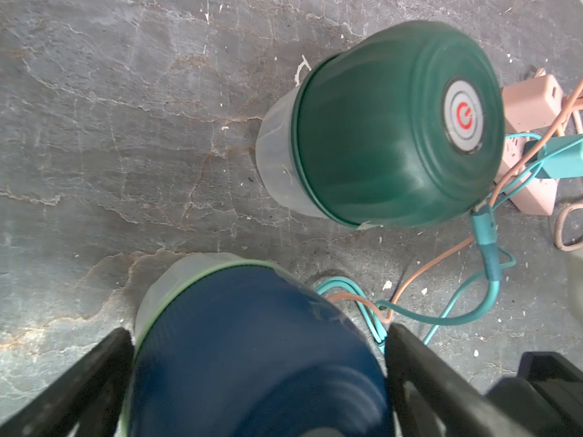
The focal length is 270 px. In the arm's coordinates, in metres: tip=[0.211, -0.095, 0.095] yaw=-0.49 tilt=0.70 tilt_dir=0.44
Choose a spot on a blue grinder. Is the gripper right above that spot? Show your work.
Blue grinder: at (248, 381)
Where the gripper would land: (257, 345)
Offset right in the image ~ -0.014 m
Offset up in the image ~ 0.006 m, ignoring height (the point only appears below the landing spot because of the viewpoint)
Image right, in the arm's axes = (cos(yaw), sin(yaw)) = (cos(-0.49), sin(-0.49)) = (0.882, -0.471)
Image up, in the arm's axes = (-sin(yaw), cos(yaw)) = (0.471, 0.882)
Move = offset right * image right + offset up * image up = -0.014 * (0.882, -0.471) + 0.006 * (0.471, 0.882) = (-0.010, 0.012) m
New position = tip + move = (0.211, -0.095) + (-0.010, 0.012) = (0.201, -0.083) m
Distance to move = sqrt((-0.010)**2 + 0.012**2) = 0.016 m
Lined up (within 0.02 m)? 0.016 < 0.02, so yes
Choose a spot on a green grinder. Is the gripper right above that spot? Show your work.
Green grinder: at (392, 126)
Where the gripper would land: (257, 345)
Offset right in the image ~ 0.044 m
Offset up in the image ~ 0.072 m
Image right, in the arm's axes = (cos(yaw), sin(yaw)) = (cos(-0.49), sin(-0.49)) = (0.882, -0.471)
Image up, in the arm's axes = (-sin(yaw), cos(yaw)) = (0.471, 0.882)
Move = offset right * image right + offset up * image up = 0.044 * (0.882, -0.471) + 0.072 * (0.471, 0.882) = (0.073, 0.043) m
New position = tip + move = (0.211, -0.095) + (0.073, 0.043) = (0.284, -0.052) m
Distance to move = sqrt(0.073**2 + 0.043**2) = 0.085 m
Lined up (within 0.02 m)? 0.085 >= 0.02, so no
